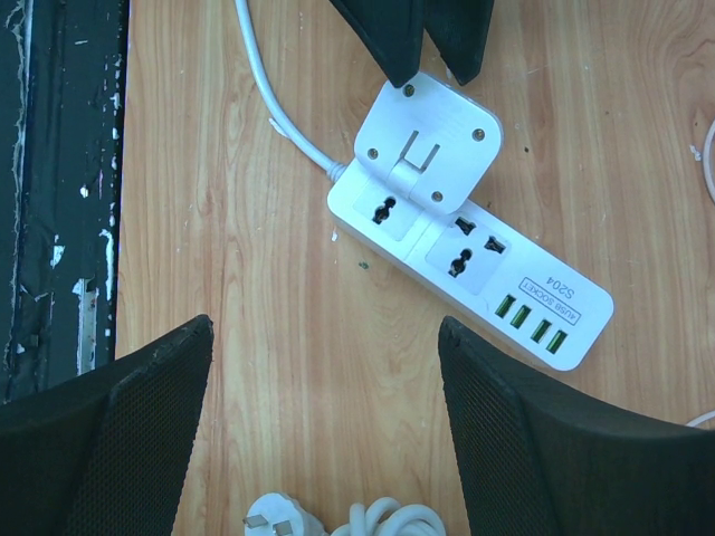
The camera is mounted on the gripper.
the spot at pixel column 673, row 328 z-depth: 27.5 centimetres
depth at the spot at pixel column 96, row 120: 31.0 centimetres
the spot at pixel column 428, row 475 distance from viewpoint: 27.3 centimetres
